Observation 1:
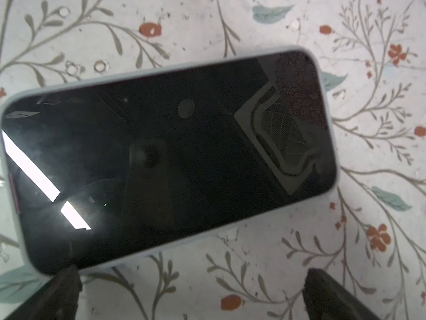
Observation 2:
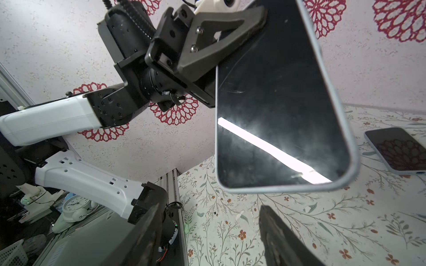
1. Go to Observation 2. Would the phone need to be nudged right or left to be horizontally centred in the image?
left
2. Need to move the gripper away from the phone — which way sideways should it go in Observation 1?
right
